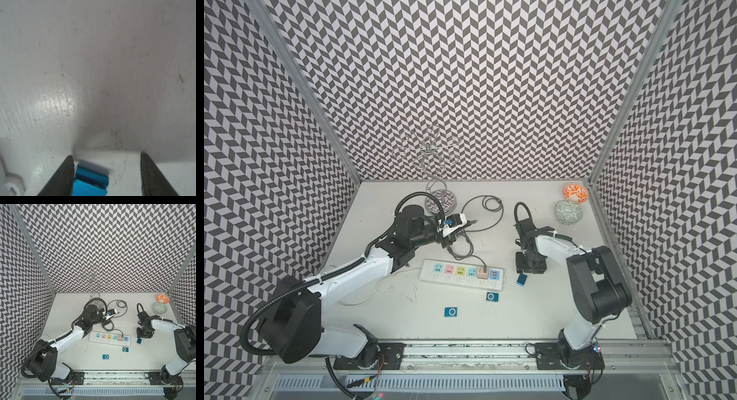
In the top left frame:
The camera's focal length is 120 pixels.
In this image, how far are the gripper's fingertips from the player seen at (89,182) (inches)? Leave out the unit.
0.7
